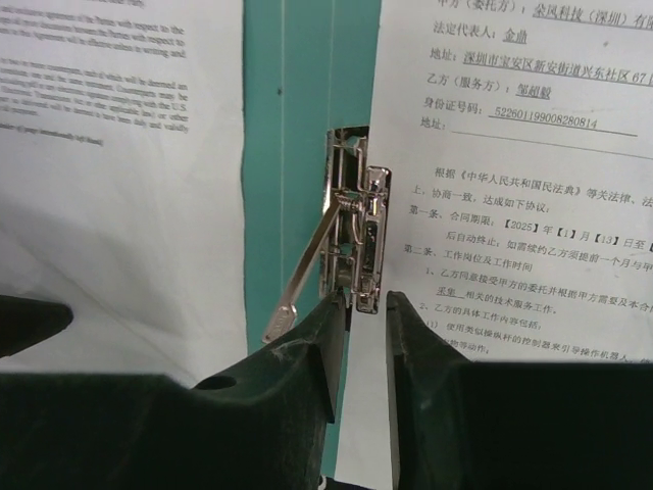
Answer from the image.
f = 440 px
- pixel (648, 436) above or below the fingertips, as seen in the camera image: below
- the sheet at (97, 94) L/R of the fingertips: left
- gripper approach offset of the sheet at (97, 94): 9.8 cm
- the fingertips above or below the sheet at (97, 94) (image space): below
